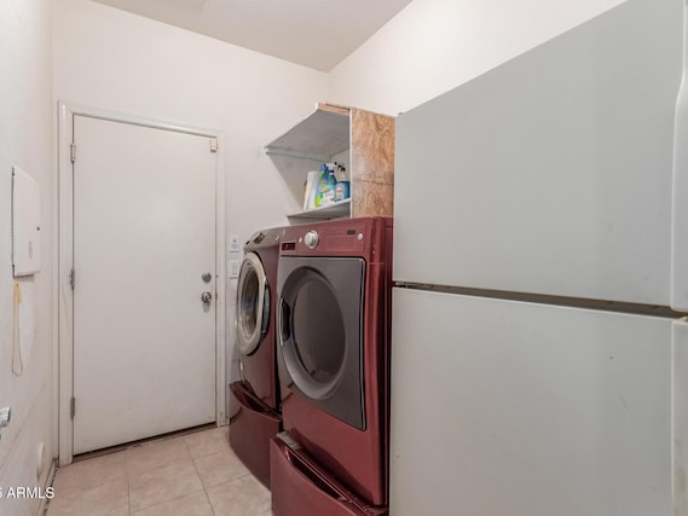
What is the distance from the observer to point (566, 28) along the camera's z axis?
1.39 m

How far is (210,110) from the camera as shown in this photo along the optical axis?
8.38 feet

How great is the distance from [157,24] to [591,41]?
271cm

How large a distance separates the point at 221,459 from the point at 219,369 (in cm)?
61

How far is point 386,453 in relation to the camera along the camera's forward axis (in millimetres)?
1083

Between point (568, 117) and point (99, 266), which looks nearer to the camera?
point (568, 117)

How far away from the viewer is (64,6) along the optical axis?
2132 mm

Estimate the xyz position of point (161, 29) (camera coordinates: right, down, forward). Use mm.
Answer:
(-1215, -1527, 2385)

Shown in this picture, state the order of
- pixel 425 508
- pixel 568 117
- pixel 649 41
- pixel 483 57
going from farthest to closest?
pixel 483 57
pixel 425 508
pixel 568 117
pixel 649 41

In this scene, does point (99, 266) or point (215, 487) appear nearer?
point (215, 487)

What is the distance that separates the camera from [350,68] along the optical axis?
108 inches

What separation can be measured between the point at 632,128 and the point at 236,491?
2149 millimetres

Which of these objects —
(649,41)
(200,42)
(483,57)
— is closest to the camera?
(649,41)

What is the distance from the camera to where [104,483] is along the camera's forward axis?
6.26 ft

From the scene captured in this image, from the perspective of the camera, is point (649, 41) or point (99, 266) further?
point (99, 266)

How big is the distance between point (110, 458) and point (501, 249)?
2554mm

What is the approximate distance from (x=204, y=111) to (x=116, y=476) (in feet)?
7.65

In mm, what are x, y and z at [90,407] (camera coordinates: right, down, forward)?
(-1540, 912, 2187)

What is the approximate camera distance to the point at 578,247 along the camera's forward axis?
23.5 inches

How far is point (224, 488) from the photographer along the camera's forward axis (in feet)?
6.05

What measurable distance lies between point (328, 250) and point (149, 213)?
1.65m

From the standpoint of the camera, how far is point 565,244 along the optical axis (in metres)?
0.61

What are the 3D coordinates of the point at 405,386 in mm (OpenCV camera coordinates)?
(177, 364, 991)
